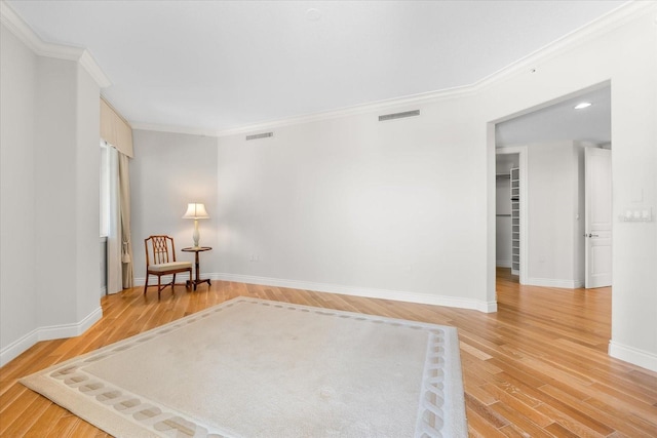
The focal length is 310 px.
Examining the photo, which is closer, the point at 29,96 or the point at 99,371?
the point at 99,371

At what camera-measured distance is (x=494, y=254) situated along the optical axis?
4.07 metres

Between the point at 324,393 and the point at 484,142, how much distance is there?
138 inches

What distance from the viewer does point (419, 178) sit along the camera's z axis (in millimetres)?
4355

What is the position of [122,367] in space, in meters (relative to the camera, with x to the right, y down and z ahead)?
(-1.60, 1.16, 2.38)

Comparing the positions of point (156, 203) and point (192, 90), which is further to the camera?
point (156, 203)

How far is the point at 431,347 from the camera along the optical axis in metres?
2.78

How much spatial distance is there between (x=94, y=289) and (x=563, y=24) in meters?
5.45

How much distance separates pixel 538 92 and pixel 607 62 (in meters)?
0.61

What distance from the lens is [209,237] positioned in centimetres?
590

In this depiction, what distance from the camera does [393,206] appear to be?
452cm

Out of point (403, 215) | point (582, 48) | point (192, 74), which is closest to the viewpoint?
point (582, 48)

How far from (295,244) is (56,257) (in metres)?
3.10

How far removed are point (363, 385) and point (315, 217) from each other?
324cm

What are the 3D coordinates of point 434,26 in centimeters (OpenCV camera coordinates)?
(95, -172, 272)

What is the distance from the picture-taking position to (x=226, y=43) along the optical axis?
9.76 feet

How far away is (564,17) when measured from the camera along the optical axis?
8.43ft

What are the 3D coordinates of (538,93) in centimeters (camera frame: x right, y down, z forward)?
(221, -132, 321)

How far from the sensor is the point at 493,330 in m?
3.24

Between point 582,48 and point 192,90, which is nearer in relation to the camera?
point 582,48

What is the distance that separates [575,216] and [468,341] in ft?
14.4

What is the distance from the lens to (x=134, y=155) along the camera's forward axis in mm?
5469

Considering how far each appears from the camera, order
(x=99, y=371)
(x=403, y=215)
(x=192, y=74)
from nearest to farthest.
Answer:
(x=99, y=371) < (x=192, y=74) < (x=403, y=215)
